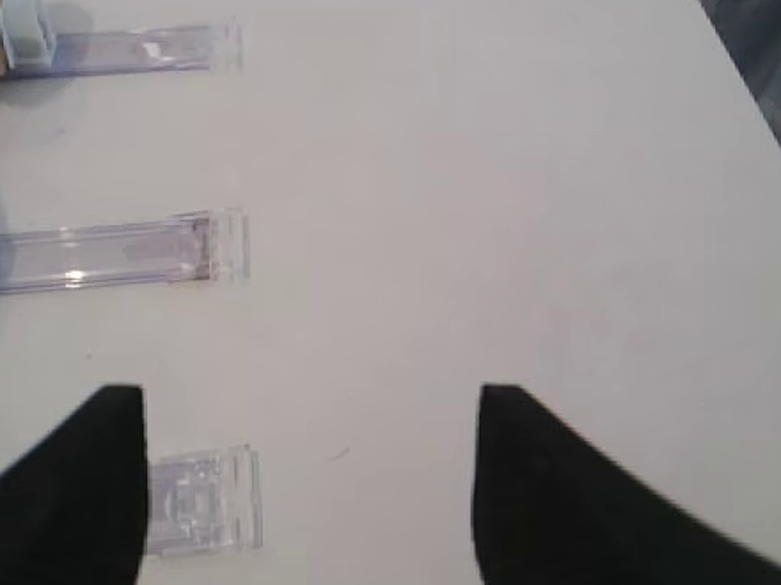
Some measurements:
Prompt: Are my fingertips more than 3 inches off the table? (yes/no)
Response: yes

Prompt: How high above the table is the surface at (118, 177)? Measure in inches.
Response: 0.0 inches

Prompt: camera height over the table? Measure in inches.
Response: 12.7 inches

